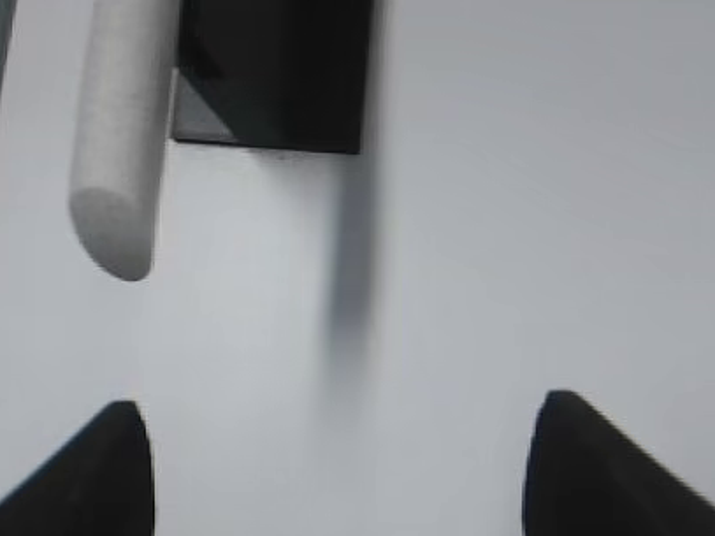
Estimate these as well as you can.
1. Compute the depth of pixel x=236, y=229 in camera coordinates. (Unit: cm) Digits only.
34.6
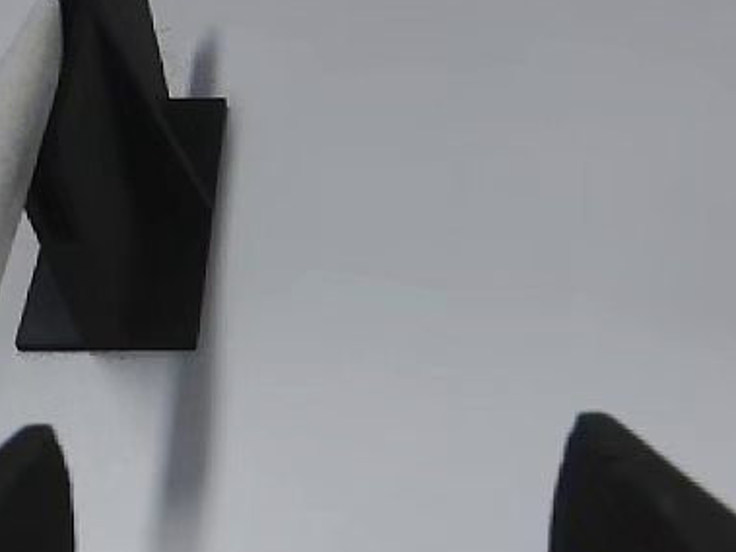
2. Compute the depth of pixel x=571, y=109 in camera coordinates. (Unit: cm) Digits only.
49.3
